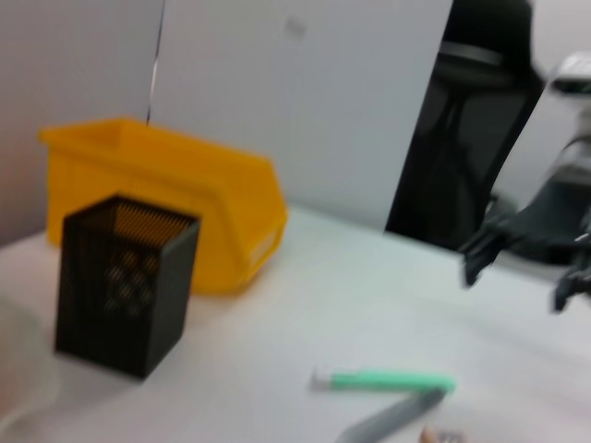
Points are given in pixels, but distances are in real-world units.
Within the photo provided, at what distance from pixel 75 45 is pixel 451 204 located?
4.116 ft

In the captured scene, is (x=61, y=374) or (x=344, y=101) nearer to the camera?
(x=61, y=374)

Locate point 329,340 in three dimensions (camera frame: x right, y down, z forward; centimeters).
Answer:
(4.0, 11.6, 55.9)

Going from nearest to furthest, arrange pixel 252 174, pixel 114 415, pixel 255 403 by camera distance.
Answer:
pixel 114 415
pixel 255 403
pixel 252 174

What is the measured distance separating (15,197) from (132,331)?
292 millimetres

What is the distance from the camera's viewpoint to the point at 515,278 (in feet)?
2.940

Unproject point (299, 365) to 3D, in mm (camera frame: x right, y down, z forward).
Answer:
(9, 126, 503)

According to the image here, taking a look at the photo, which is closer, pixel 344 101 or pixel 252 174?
pixel 252 174

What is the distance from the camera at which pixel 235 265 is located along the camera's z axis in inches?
21.73

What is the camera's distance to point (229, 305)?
0.582 m

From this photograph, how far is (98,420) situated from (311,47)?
58.9 cm

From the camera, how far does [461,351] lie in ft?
1.976

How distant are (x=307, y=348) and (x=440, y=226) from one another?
1216mm

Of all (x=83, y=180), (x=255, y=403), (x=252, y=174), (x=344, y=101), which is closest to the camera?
(x=255, y=403)

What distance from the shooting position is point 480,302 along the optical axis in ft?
2.482

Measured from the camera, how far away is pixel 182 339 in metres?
0.500

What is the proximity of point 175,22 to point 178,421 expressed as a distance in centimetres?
60.2

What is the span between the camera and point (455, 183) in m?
1.668

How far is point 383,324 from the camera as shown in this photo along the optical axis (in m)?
0.623

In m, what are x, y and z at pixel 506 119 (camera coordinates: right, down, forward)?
(0.621, -0.299, 1.620)

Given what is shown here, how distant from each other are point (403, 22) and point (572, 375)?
49.1cm

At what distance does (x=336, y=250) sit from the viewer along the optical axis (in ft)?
2.713

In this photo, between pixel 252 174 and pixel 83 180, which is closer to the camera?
pixel 83 180
